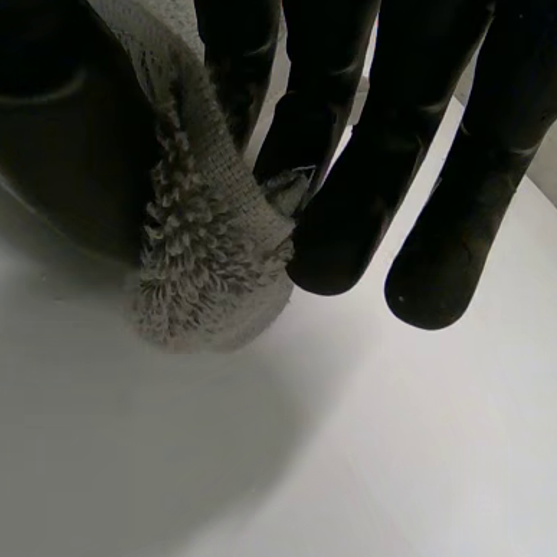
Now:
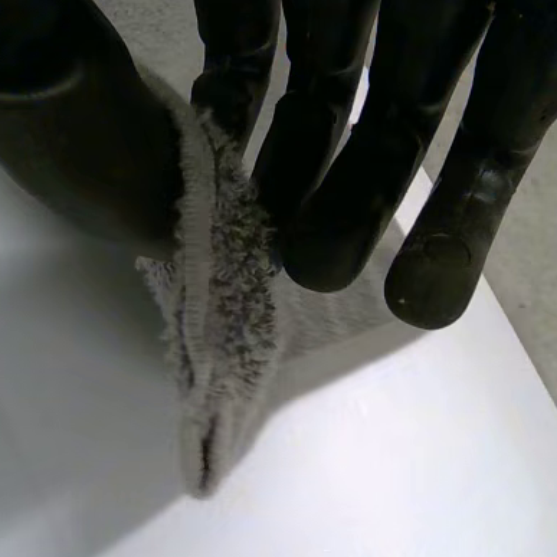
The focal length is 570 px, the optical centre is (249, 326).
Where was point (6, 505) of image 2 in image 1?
[233, 357]
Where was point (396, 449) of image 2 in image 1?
[514, 328]
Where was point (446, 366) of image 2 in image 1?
[535, 265]
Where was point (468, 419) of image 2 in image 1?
out of view
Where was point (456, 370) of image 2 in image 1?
[544, 269]
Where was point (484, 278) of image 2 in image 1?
[543, 196]
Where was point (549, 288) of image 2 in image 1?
out of view
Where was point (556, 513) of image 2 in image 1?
out of view
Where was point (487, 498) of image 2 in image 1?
out of view
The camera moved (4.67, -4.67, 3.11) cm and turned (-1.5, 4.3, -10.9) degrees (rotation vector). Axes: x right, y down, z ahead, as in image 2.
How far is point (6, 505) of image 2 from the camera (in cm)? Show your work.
In image 1: (233, 357)
Lens distortion: small
Corrected for the turn = (233, 357) rotated by (1.5, -4.3, 10.9) degrees = (186, 335)
Disparity in x = 186 − 6 = 180 px
Pixels from centre = 186 − 249 = -63 px
Depth = (focal length × move right − pixels from centre × move ahead) ÷ disparity = (570 × 4.67 − (-63) × 3.11) ÷ 180 = (2661.9 − (-195.93)) ÷ 180 = 2857.83 ÷ 180 = 15.9 cm
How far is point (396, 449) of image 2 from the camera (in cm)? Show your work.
In image 1: (514, 328)
Lens distortion: small
Corrected for the turn = (514, 328) rotated by (1.5, -4.3, 10.9) degrees = (460, 358)
Disparity in y = 358 − 449 = -91 px
Pixels from centre = 358 − 326 = 32 px
Depth = (focal length × move down − pixels from centre × move ahead) ÷ disparity = (570 × (-4.67) − 32 × 3.11) ÷ (-91) = (-2661.9 − 99.52) ÷ (-91) = -2761.42 ÷ (-91) = 30.3 cm
